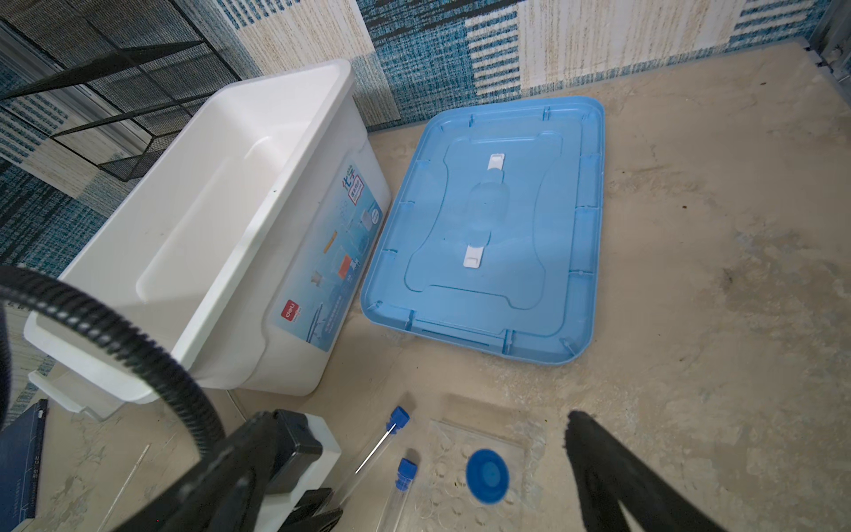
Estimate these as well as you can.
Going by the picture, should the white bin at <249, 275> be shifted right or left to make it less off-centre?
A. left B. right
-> B
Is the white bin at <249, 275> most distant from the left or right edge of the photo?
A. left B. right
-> B
